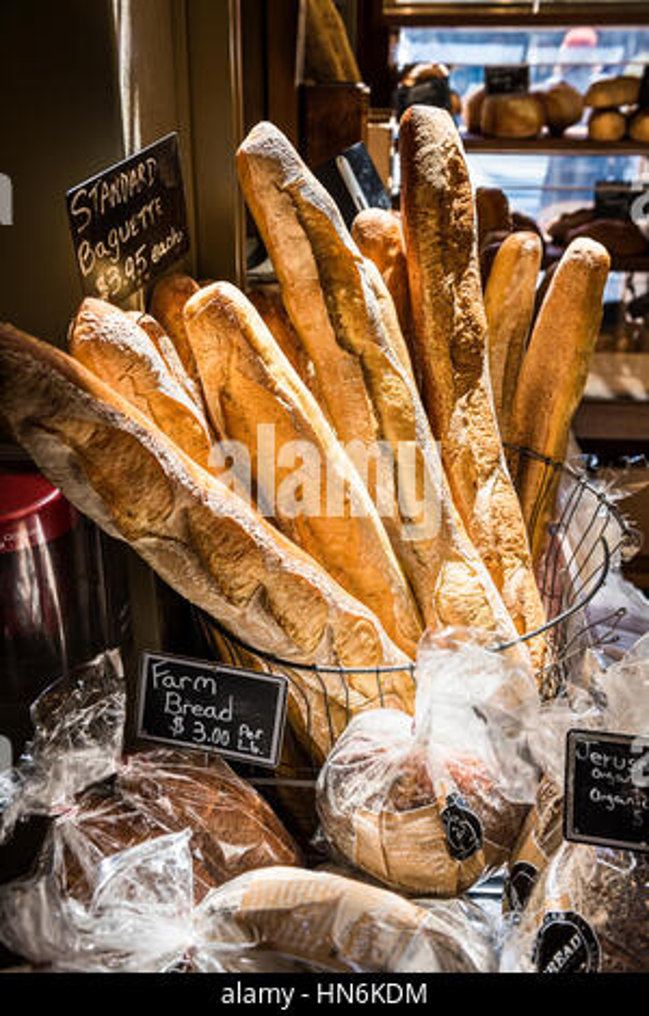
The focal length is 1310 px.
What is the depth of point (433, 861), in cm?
92.4
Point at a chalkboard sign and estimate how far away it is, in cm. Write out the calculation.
Position in the image: (130, 221)
Edges: (96, 295), (169, 135)
Apparent size = sqrt((169 - 96)^2 + (295 - 135)^2) = 176 px
Real size: about 13.7 cm
Depth = focal length * real size / apparent size = 1310 * 13.7 / 176 = 102.0 cm
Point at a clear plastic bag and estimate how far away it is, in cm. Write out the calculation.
Position in the image: (435, 772)
Edges: (379, 880), (502, 653)
Apparent size = sqrt((502 - 379)^2 + (880 - 653)^2) = 258 px
Real size: about 18.2 cm
Depth = focal length * real size / apparent size = 1310 * 18.2 / 258 = 92.4 cm
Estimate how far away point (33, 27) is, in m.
0.948
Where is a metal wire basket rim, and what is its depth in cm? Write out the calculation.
Position in the image: (498, 647)
Edges: (273, 664), (624, 517)
Apparent size = sqrt((624 - 273)^2 + (664 - 517)^2) = 381 px
Real size: about 27.9 cm
Depth = focal length * real size / apparent size = 1310 * 27.9 / 381 = 95.9 cm
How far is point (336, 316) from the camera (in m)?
1.094
